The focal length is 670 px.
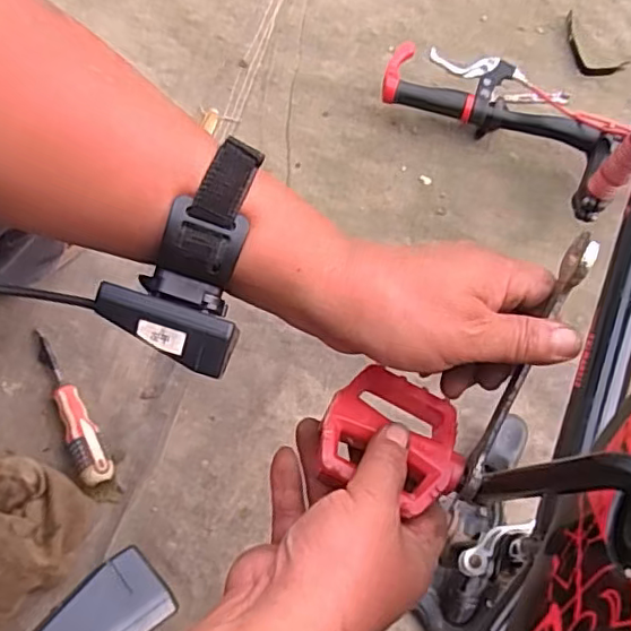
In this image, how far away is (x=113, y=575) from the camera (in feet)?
0.795

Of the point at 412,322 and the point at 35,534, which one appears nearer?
the point at 412,322

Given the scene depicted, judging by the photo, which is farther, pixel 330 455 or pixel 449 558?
pixel 449 558

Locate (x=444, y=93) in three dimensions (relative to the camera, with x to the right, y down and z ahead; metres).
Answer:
(0.159, -0.274, 0.822)

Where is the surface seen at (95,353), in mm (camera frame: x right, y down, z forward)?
(-248, 43, 753)

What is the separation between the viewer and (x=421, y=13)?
3.023 feet

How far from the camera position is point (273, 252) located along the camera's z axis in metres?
0.310

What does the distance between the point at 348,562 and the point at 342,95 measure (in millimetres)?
714

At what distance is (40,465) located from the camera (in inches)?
26.82

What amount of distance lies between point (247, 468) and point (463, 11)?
67.7 cm

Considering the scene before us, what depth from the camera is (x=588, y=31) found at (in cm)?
90.6

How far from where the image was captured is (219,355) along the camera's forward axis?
1.084ft

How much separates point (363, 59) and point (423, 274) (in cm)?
65.5

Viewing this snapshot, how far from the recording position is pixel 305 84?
87.9 centimetres

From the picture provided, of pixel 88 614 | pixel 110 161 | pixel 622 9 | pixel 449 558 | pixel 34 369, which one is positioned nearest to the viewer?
pixel 88 614

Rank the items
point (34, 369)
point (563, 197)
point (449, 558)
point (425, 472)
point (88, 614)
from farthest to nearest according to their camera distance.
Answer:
point (563, 197) > point (34, 369) > point (449, 558) > point (425, 472) > point (88, 614)

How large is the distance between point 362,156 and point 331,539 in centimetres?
63.7

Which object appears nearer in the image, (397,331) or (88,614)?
(88,614)

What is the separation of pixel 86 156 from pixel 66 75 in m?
0.033

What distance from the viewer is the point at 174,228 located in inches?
11.87

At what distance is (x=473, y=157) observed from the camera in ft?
2.777

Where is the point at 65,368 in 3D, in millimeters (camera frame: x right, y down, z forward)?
(-278, 58, 742)

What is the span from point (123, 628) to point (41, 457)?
0.529 metres
